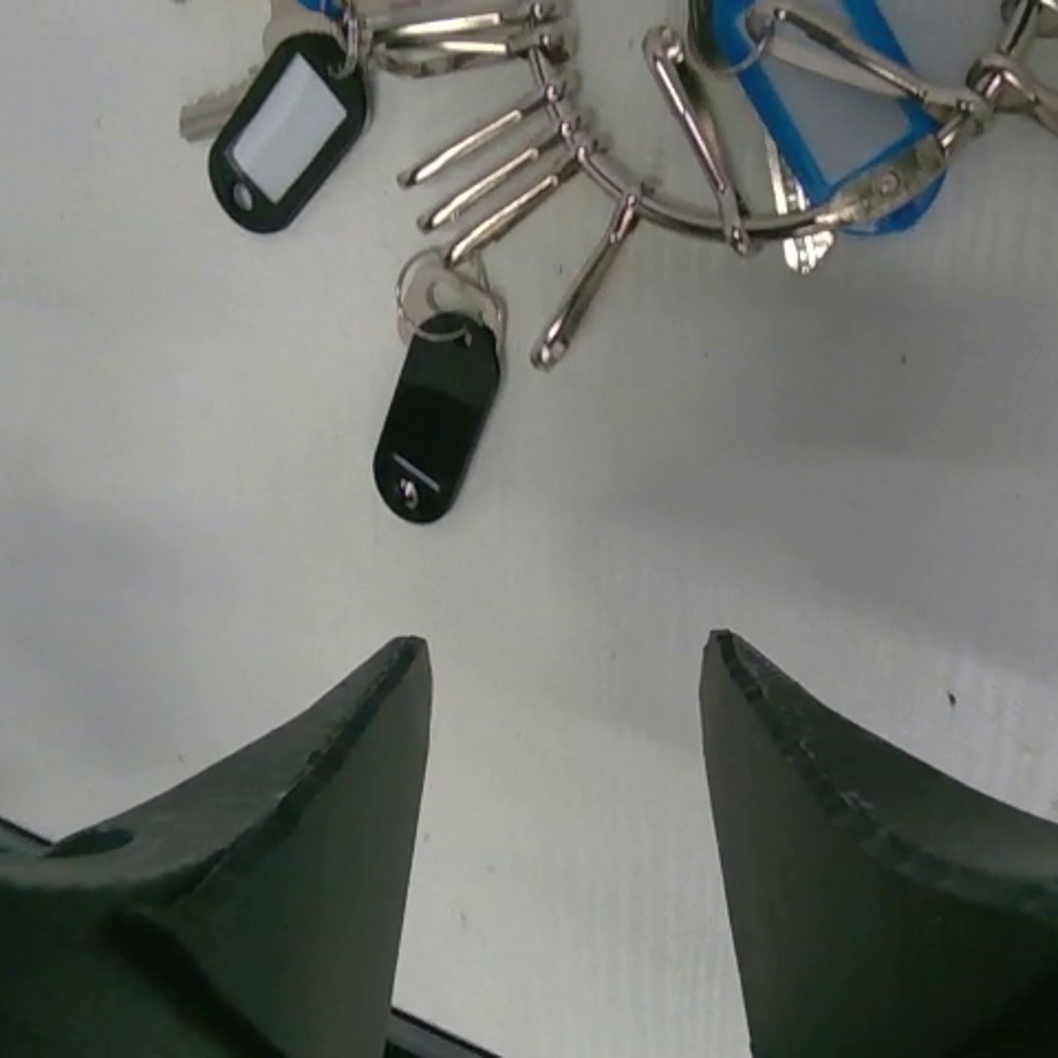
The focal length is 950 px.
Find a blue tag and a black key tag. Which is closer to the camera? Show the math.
Blue tag: at (840, 131), depth ≈ 14.7 cm
Black key tag: at (300, 115), depth ≈ 19.1 cm
Depths: 14.7 < 19.1
Closer to the camera: blue tag
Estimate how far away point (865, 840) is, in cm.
7.1
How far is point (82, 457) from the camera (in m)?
0.26
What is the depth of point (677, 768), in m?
0.20
